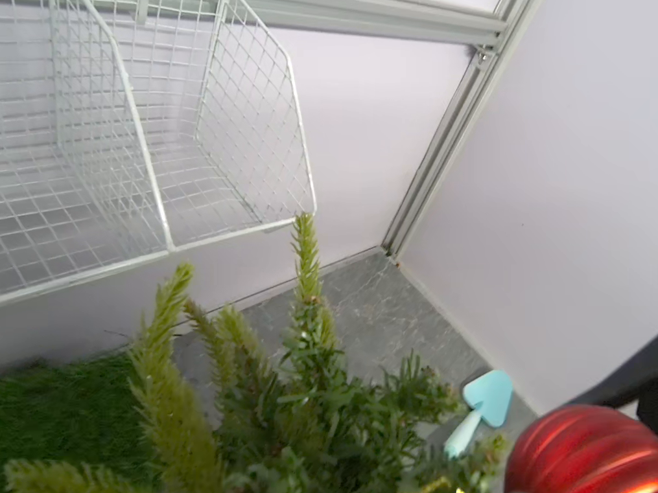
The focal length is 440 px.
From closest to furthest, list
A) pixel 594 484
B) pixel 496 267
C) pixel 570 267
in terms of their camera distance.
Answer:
pixel 594 484, pixel 570 267, pixel 496 267

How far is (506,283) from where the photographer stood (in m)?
0.695

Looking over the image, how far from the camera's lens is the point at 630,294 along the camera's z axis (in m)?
0.558

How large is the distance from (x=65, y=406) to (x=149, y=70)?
0.979 ft

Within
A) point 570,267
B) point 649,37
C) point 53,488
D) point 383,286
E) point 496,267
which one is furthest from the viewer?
point 383,286

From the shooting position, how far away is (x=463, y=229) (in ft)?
2.433

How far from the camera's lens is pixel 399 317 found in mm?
716

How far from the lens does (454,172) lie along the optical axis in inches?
28.99

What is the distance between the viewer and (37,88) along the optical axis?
1.124 feet

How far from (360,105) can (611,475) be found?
509 mm

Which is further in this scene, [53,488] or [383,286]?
[383,286]

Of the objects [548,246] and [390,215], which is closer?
[548,246]

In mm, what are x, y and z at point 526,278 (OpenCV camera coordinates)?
(322, 49, 669)

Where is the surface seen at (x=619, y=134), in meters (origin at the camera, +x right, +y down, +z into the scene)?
(0.385, -0.139, 0.539)

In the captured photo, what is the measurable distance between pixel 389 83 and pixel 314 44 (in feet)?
0.467

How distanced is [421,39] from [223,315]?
1.520ft

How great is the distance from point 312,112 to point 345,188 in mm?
159

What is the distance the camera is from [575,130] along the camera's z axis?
0.579 meters

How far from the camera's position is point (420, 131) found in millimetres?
685

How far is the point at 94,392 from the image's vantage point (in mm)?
454

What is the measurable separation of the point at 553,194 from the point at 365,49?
33.9 cm

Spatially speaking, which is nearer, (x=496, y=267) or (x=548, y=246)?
(x=548, y=246)

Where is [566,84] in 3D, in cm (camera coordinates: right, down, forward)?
(33.1, -20.9, 57.7)
